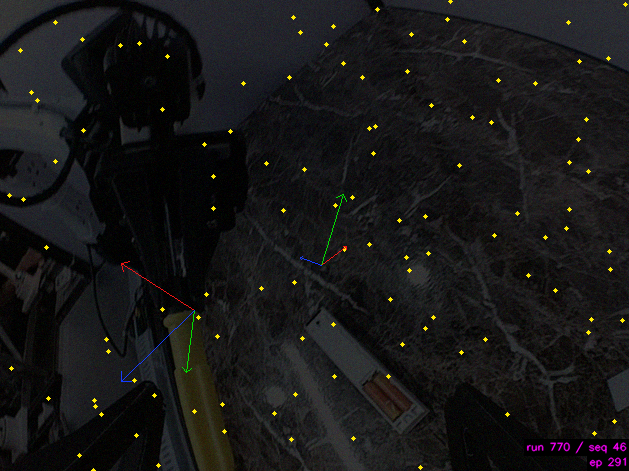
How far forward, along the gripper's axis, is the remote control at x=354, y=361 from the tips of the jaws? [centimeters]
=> 15.5
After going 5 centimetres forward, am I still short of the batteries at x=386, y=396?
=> Yes
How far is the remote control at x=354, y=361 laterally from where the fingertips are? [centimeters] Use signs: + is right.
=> +4.5
